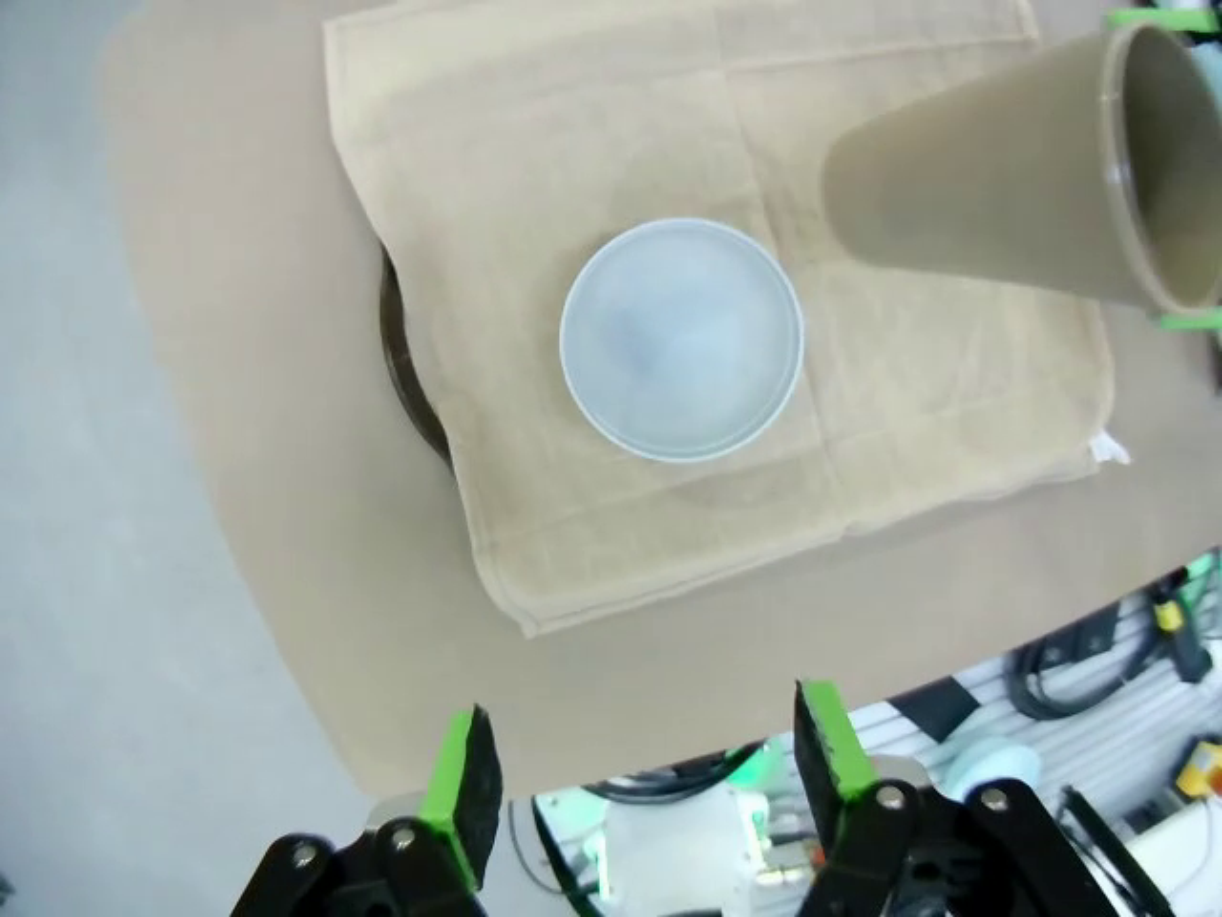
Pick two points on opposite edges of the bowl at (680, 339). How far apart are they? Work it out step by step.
Actual size ≈ 12.1 cm
Opposite edges: (560, 341), (804, 341)
Size in the image = 804 - 560 = 244 px
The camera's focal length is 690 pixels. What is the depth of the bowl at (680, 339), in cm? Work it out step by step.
Depth = focal length · actual size / size in the image = 690 · 12.1 / 244 = 34.2 cm
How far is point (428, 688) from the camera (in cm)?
41.1
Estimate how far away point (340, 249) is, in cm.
33.3
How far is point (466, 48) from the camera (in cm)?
30.8
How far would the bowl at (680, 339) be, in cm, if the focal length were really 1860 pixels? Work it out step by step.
Depth = focal length · actual size / size in the image = 1860 · 12.1 / 244 = 92.2 cm
